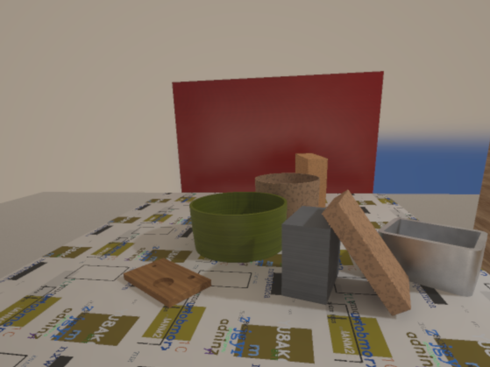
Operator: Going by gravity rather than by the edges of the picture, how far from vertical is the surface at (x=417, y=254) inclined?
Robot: 0 deg
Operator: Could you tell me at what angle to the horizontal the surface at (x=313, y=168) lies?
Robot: 90 deg
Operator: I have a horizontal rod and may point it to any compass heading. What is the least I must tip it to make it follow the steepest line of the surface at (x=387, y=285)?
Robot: 90 deg
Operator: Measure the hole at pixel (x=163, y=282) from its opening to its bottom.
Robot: 0.5 centimeters
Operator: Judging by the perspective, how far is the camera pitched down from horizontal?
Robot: 10 deg
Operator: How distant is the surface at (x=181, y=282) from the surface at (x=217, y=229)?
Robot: 8.2 centimeters
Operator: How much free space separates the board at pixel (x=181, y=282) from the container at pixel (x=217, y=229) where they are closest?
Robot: 4.4 centimeters
